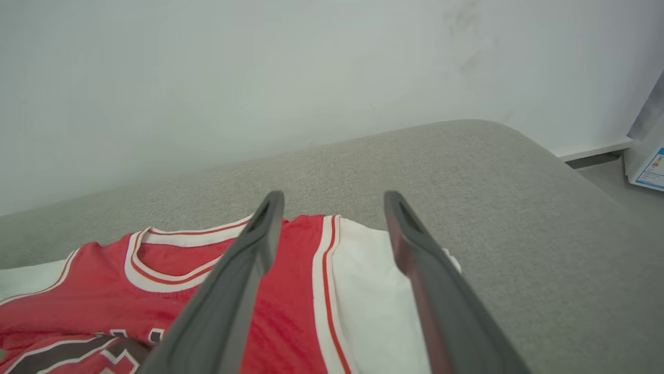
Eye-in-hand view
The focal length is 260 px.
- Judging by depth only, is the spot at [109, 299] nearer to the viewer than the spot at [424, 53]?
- yes
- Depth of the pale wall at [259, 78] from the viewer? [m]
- 0.472 m
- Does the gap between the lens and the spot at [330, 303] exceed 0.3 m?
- no
